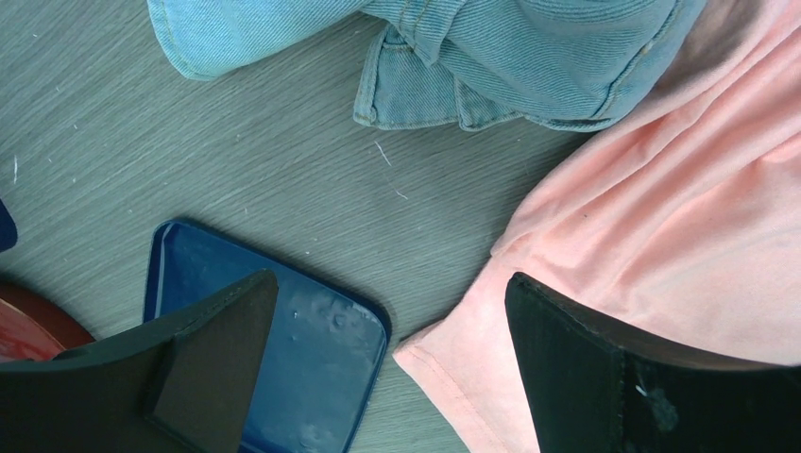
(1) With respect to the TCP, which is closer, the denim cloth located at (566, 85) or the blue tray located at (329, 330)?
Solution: denim cloth
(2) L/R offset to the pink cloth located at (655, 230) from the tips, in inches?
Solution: 5.2 right
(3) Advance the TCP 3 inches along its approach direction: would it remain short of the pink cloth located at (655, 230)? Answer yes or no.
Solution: No.
